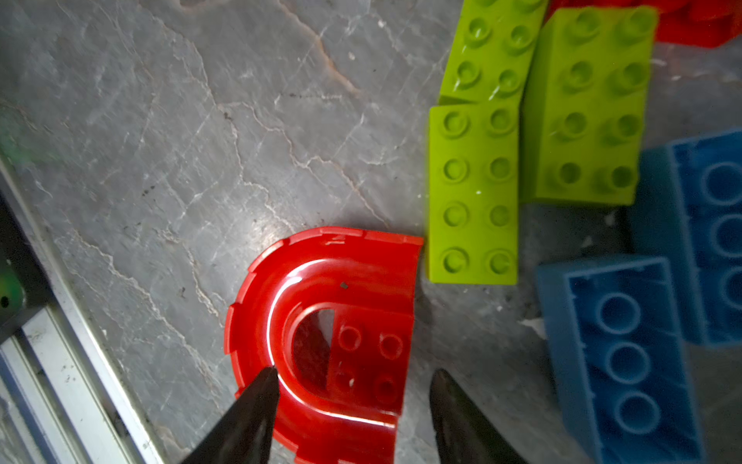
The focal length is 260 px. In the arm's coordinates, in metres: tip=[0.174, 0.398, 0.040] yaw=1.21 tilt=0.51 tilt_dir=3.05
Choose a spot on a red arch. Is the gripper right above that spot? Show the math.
Red arch: at (321, 273)
Spot straight below the gripper: (356, 369)
Gap right in the picture ≈ -0.017 m
Gap up in the picture ≈ 0.033 m
Picture right, in the arm's axes = (cos(yaw), sin(yaw)) = (cos(1.21), sin(1.21)) = (0.353, 0.936)
Picture up, in the arm's axes = (-sin(yaw), cos(yaw)) = (-0.936, 0.353)
Move = gap right × picture right + gap up × picture up = -0.017 × (0.353, 0.936) + 0.033 × (-0.936, 0.353) = (-0.037, -0.004) m
Target = tip + move = (0.174, 0.398) + (-0.037, -0.004) = (0.137, 0.394) m
Length of the move = √((-0.037)² + (-0.004)²) = 0.037 m
Lined up (within 0.02 m)? 0.037 ≥ 0.02, so no
